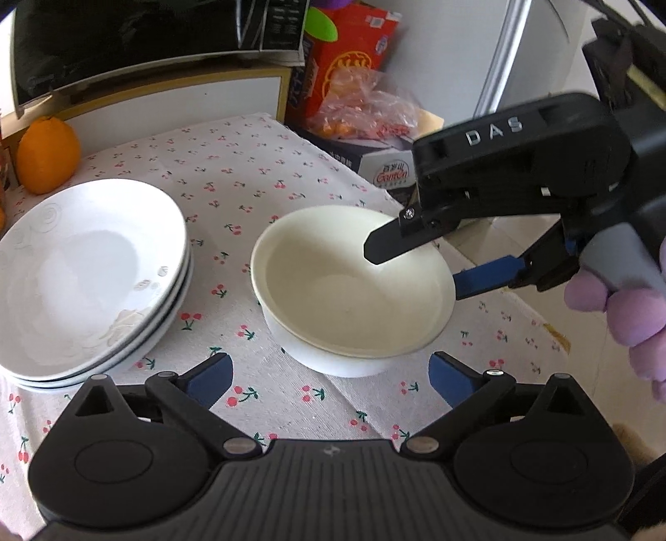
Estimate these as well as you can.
> camera to the cream bowl at x=349, y=291 distance pls
[inches] No need to be exact. Answer in JSON.
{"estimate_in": 7}
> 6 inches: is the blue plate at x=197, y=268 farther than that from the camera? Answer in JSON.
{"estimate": null}
> Give the pixel coordinates of the cherry-print cloth. Answer in JSON.
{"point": [249, 175]}
> What is the true 3D distance from the spot at pixel x=307, y=247 to the spot at pixel x=415, y=405? [inches] No need to be exact. Answer in JSON.
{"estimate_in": 4}
> Estimate depth: the spot at pixel x=103, y=272. [inches] No need to be exact. Answer in JSON.
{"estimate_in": 7}
